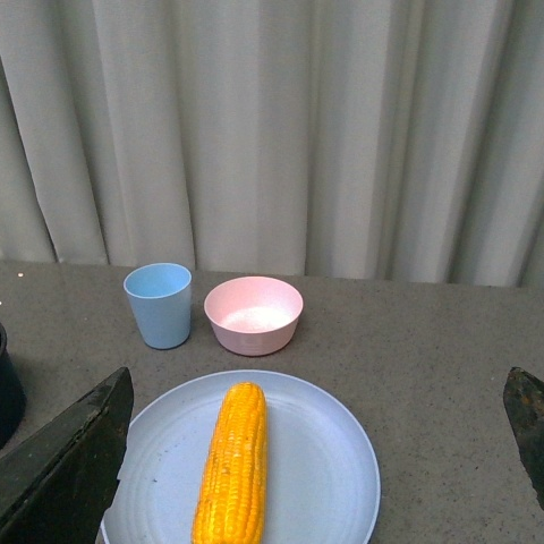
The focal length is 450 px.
Q1. What is the separation between the fingertips and the corn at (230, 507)?
A1. approx 10.3 inches

